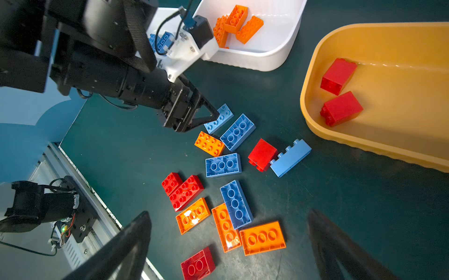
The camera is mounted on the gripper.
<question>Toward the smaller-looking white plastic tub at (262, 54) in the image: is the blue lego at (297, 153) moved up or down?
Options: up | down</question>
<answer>up</answer>
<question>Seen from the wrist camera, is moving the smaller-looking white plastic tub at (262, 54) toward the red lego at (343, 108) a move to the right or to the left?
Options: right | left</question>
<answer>right</answer>
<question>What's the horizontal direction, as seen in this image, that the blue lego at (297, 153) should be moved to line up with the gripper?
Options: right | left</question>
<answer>left</answer>
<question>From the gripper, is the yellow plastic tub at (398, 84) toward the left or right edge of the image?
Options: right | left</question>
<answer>right</answer>
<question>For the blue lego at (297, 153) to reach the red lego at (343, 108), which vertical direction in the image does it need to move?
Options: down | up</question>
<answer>up</answer>
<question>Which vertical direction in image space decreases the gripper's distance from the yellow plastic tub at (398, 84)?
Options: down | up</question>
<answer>up</answer>
